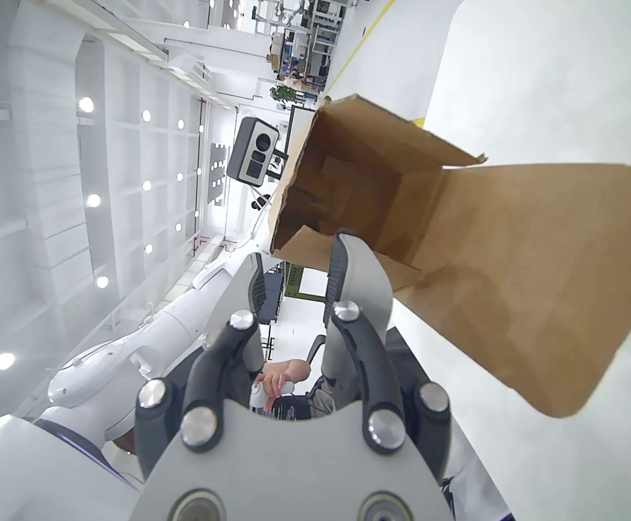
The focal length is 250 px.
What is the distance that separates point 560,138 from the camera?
23.4 cm

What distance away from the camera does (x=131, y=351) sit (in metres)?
0.381

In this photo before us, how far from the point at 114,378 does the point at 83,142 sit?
518.3 centimetres

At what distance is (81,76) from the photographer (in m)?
3.318

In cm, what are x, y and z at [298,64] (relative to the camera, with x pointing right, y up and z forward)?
(-31.5, 353.0, 425.3)

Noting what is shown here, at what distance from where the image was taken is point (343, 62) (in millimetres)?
3488

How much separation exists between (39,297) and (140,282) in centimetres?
186.7

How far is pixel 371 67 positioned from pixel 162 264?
569.6 cm

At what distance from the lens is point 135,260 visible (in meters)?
4.876

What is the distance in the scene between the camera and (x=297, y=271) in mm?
932

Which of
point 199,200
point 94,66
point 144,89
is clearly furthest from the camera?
point 199,200

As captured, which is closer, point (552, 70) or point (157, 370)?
point (552, 70)

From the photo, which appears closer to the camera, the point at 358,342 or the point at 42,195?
the point at 358,342

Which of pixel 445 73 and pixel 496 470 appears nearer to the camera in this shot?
pixel 496 470

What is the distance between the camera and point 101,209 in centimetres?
400.5

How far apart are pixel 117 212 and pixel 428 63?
518.0 centimetres

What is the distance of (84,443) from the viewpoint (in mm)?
269

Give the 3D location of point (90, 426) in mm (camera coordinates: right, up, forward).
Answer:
(-303, -226, 303)

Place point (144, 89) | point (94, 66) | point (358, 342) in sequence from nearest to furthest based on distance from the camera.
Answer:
1. point (358, 342)
2. point (94, 66)
3. point (144, 89)

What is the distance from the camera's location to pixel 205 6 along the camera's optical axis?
15.034ft

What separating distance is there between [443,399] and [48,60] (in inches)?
208.43

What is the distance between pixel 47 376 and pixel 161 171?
4211 millimetres

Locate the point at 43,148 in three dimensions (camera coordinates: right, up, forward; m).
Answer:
(-3.810, 1.563, 2.993)
